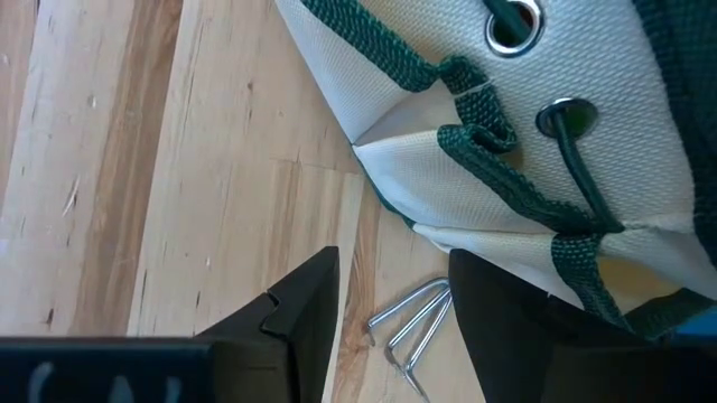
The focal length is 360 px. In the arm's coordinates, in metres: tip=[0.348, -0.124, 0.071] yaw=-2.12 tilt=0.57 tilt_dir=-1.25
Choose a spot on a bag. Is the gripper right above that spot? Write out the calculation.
Bag: at (598, 127)
Going straight down, the gripper lands at: (329, 255)
Error right in the picture ≈ 0.022 m
Error up in the picture ≈ 0.032 m
Picture right, in the arm's axes = (cos(yaw), sin(yaw)) = (cos(-2.12), sin(-2.12)) = (-0.522, -0.853)
Picture up, in the arm's axes = (-sin(yaw), cos(yaw)) = (0.853, -0.522)
Move = error right × picture right + error up × picture up = 0.022 × (-0.522, -0.853) + 0.032 × (0.853, -0.522) = (0.016, -0.035) m
Target = tip + move = (0.348, -0.124) + (0.016, -0.035) = (0.364, -0.159) m
Distance to move = √(0.016² + (-0.035)²) = 0.038 m
Lined up (within 0.02 m)? 0.038 ≥ 0.02, so no
